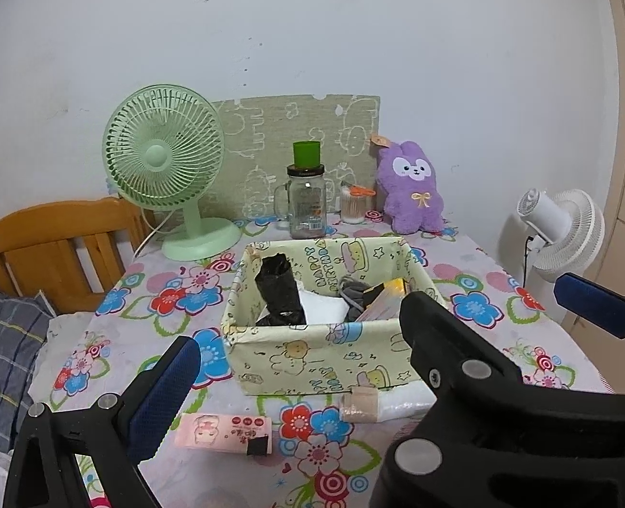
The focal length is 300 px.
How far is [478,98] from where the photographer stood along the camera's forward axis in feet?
1.99

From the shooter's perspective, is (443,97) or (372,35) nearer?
(372,35)

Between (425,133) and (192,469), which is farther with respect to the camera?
(425,133)

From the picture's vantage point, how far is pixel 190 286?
454mm

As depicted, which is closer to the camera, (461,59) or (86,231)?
(461,59)

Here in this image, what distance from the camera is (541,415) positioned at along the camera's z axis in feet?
0.12

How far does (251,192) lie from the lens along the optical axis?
67.7cm

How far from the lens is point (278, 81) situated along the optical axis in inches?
22.18

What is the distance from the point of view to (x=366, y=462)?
20.5cm

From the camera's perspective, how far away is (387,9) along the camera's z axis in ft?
1.61

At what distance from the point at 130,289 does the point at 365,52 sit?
2.233 ft

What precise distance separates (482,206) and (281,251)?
682mm

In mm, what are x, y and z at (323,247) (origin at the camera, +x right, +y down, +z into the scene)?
(14, -8, 357)

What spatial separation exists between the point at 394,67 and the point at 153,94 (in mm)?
514

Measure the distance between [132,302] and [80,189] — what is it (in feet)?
1.48

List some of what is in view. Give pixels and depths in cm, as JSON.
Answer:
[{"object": "green desk fan", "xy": [169, 168], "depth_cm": 40.8}, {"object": "black roll", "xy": [280, 293], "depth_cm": 23.6}, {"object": "pink tissue pack", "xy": [224, 432], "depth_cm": 22.6}, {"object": "pale yellow cartoon fabric box", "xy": [318, 353], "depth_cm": 23.7}, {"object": "purple plush rabbit", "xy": [409, 187], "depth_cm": 58.1}, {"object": "cotton swab jar", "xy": [354, 205], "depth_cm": 62.9}]

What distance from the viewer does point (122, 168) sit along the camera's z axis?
1.304 feet

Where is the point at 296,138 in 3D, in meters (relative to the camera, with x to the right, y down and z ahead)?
(-0.037, -0.261, 0.630)
